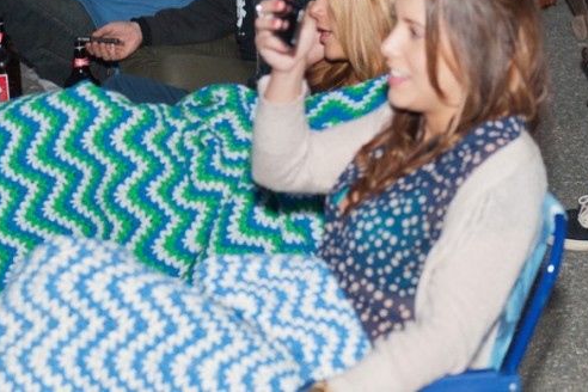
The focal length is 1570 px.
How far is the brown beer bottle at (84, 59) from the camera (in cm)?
541.0
